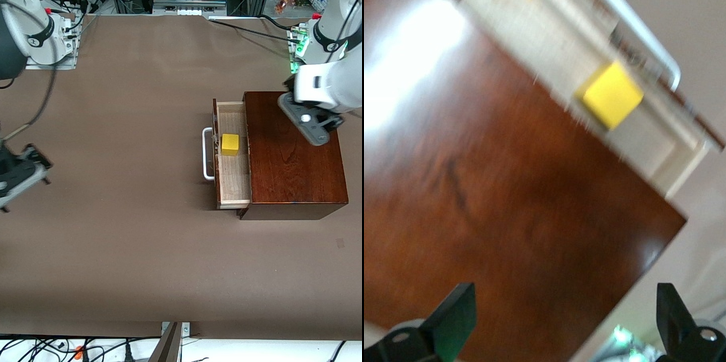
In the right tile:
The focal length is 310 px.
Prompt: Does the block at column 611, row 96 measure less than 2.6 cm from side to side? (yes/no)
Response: no

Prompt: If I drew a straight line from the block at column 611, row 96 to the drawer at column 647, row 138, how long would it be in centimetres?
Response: As the crow flies, the block at column 611, row 96 to the drawer at column 647, row 138 is 10.0 cm.

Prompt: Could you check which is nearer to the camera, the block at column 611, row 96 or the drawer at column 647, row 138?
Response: In the comparison between the block at column 611, row 96 and the drawer at column 647, row 138, the closer to the camera is the block.

